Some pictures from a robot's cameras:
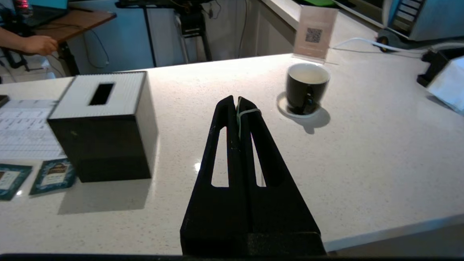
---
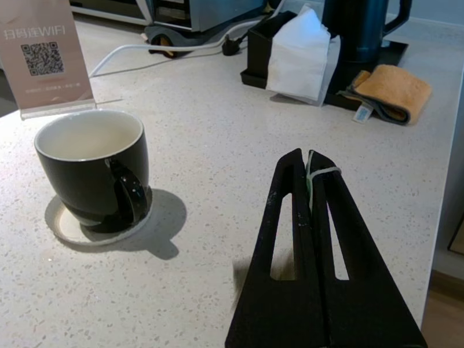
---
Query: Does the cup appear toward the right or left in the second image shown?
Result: left
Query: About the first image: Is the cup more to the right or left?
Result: right
